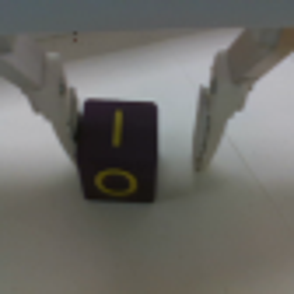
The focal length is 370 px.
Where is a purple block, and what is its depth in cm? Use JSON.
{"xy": [120, 152], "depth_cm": 14.1}
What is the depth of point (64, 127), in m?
0.161
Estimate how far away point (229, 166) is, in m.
0.187
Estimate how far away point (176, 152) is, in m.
0.191
